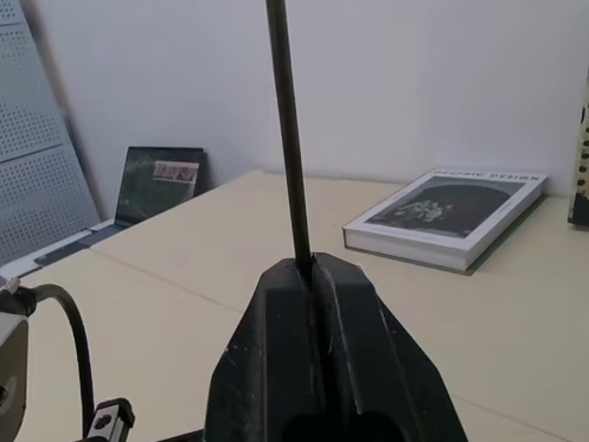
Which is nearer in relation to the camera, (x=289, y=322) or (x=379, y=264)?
(x=289, y=322)

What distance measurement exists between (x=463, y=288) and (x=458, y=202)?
15.3 cm

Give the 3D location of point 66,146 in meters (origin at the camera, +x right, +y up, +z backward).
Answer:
(-0.760, 0.250, -1.515)

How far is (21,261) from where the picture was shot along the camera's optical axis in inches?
45.89

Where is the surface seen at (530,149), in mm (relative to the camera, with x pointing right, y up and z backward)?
(292, 88, -607)

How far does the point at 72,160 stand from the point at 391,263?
1347 millimetres

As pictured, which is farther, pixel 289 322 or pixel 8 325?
pixel 8 325

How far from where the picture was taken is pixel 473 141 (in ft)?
2.148

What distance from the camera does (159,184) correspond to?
1190 millimetres

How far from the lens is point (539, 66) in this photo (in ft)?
1.858

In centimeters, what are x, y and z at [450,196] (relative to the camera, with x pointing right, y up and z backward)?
(19.0, 3.0, -59.0)

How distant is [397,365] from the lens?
0.213 ft

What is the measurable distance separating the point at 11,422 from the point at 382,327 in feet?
0.387

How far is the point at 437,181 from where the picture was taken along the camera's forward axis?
2.106 feet

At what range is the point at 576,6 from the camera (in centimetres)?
52.3

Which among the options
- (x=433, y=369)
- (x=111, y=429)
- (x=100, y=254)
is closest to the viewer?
(x=433, y=369)

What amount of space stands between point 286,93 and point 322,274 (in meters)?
0.035

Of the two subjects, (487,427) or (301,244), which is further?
(487,427)

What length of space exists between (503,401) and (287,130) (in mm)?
297

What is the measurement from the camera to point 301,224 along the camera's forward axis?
3.93 inches

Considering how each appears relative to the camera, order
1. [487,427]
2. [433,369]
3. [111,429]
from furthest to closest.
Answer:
[487,427] → [111,429] → [433,369]

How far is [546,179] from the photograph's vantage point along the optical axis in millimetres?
596

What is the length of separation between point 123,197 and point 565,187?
3.544ft
